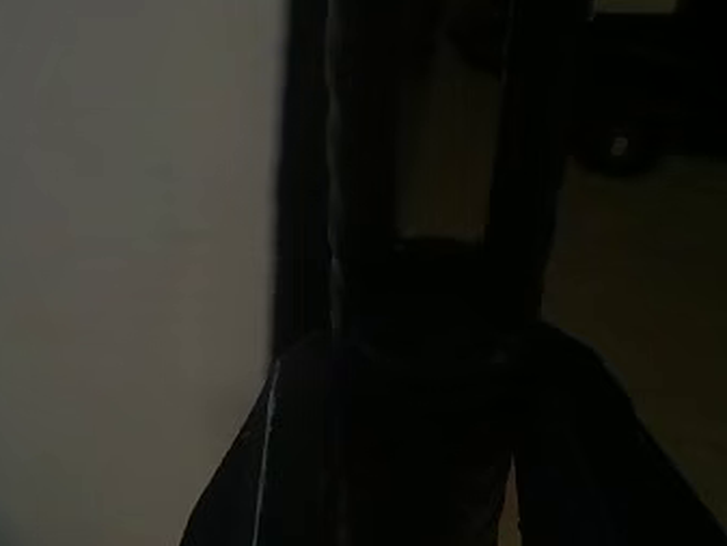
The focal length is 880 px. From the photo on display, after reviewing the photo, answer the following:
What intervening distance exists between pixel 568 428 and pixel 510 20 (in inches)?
1.52

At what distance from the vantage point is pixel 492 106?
0.08m

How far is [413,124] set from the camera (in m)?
0.08

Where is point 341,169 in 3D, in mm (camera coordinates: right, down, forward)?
(-2, -10, 85)

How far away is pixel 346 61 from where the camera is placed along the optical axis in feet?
0.25

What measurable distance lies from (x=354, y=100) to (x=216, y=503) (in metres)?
0.04

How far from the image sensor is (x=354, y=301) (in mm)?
94

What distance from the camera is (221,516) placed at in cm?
7.7

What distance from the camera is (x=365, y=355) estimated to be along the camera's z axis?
9.1 cm

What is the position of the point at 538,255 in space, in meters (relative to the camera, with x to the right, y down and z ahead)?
(0.018, -0.002, 0.093)

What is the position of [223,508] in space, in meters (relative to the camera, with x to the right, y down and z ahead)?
(-0.012, 0.020, 0.078)

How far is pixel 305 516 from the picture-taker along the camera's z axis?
77mm

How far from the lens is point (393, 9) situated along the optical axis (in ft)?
0.24

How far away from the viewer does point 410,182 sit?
0.09m
